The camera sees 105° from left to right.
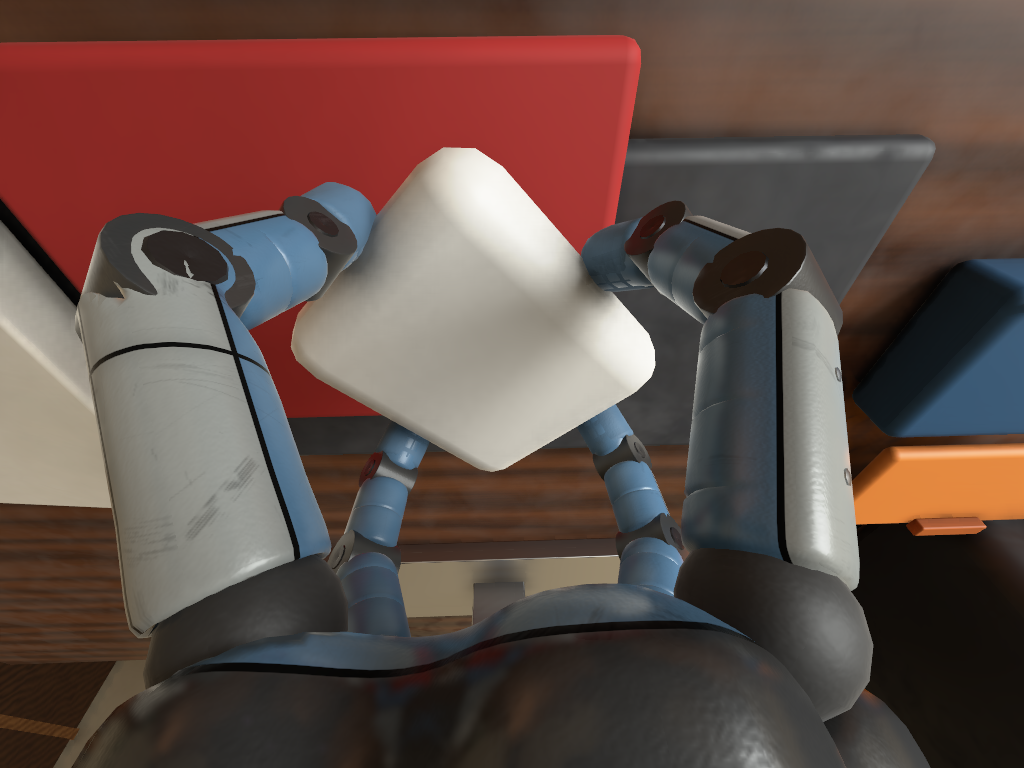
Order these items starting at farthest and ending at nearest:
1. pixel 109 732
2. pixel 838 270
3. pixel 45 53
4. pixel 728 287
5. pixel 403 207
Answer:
1. pixel 838 270
2. pixel 45 53
3. pixel 403 207
4. pixel 728 287
5. pixel 109 732

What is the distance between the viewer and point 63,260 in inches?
7.53

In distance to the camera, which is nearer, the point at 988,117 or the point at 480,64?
the point at 480,64

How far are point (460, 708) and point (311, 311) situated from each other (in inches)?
4.39

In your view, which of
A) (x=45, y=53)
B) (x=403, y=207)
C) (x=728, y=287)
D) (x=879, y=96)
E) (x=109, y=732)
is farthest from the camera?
(x=879, y=96)

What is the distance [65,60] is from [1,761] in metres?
2.811

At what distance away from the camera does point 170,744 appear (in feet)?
0.094

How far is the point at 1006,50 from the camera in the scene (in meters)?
0.186

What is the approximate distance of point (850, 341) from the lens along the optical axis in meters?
0.303

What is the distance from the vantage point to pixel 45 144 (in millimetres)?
159

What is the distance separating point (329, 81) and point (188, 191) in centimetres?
8.2

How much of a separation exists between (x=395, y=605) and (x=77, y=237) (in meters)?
0.228

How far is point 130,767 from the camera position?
1.10 inches

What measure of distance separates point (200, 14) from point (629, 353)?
0.233 metres

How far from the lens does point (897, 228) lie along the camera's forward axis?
9.59 inches

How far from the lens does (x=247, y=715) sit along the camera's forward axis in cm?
3.1

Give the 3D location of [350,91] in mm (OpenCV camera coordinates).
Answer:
(-62, -112, 150)

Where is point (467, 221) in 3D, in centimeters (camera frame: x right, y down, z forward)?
(-1.0, -3.8, 9.2)

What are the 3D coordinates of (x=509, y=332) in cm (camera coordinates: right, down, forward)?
(-0.1, -1.5, 11.2)

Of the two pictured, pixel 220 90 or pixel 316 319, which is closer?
pixel 316 319

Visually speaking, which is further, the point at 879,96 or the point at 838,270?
the point at 838,270

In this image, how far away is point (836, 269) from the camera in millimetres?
237

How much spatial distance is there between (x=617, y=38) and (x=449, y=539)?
0.498 metres
